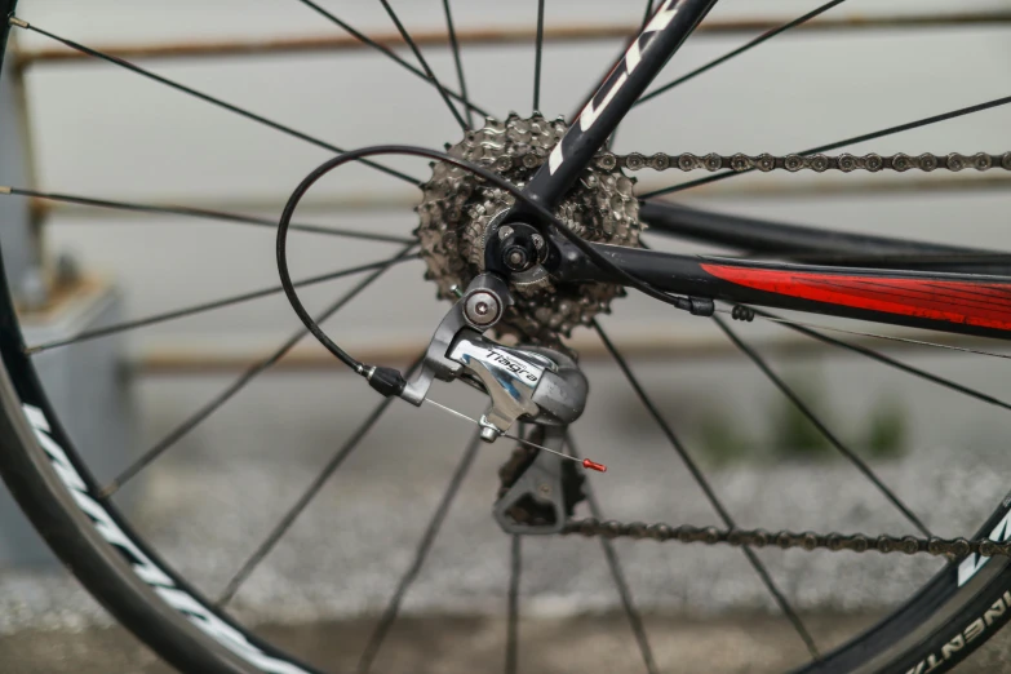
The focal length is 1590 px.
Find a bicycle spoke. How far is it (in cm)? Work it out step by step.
Position in the image: (212, 101)
Edge pixels: (10, 20), (417, 182)
Apparent size = √((417 - 10)² + (182 - 20)²) = 438 px
Real size ≈ 22.4 cm
Distance = focal length × real size / apparent size = 1590 × 22.4 / 438 = 81.3 cm
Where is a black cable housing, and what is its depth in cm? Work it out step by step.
Position in the image: (482, 172)
Edge pixels: (276, 245), (710, 304)
Apparent size = √((710 - 276)² + (304 - 245)²) = 438 px
Real size ≈ 19.6 cm
Distance = focal length × real size / apparent size = 1590 × 19.6 / 438 = 71.2 cm
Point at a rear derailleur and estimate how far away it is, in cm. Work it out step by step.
Position in the image: (511, 403)
Edge pixels: (465, 292), (563, 524)
Apparent size = √((563 - 465)² + (524 - 292)²) = 252 px
Real size ≈ 11.5 cm
Distance = focal length × real size / apparent size = 1590 × 11.5 / 252 = 72.6 cm
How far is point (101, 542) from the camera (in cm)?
78.7
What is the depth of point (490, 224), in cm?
74.2
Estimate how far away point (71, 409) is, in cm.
106.4
